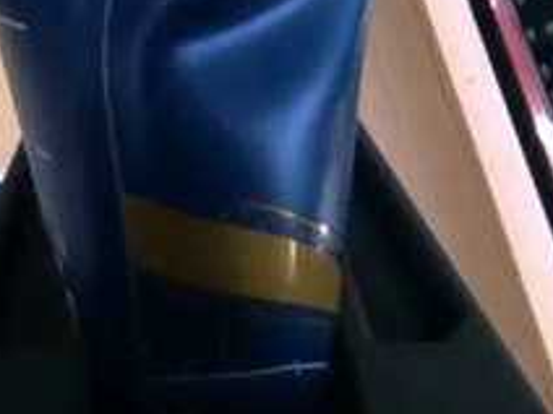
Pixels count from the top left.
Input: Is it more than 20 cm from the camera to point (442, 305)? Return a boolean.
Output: false
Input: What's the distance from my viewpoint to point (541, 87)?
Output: 184.1 cm
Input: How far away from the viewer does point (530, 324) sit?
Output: 40.3 cm
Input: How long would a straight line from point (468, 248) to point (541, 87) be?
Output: 151.8 cm
